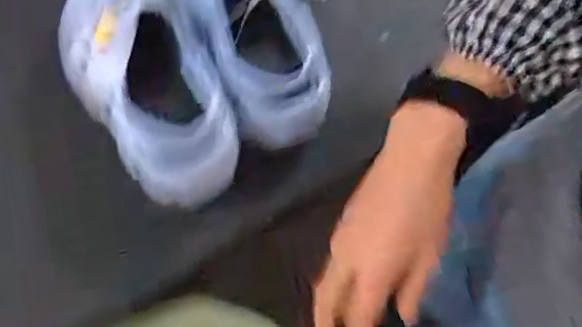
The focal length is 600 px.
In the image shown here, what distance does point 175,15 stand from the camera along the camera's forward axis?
1.632 ft

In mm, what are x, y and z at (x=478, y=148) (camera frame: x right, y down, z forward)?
(118, -10, 398)

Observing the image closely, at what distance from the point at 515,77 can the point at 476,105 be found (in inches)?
1.11

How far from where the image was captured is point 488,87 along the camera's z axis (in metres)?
0.393

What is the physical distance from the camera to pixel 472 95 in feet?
1.302

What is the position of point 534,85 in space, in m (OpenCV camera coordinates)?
(0.149, -0.049, 0.386)

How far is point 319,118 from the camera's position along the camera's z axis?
21.96 inches

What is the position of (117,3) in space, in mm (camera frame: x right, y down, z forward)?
(-152, -140, 508)

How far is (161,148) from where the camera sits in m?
0.475

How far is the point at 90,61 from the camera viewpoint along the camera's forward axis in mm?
520

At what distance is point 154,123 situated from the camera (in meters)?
0.472

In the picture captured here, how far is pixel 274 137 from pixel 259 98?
0.138 feet

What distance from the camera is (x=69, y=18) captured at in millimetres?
552

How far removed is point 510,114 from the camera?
392mm
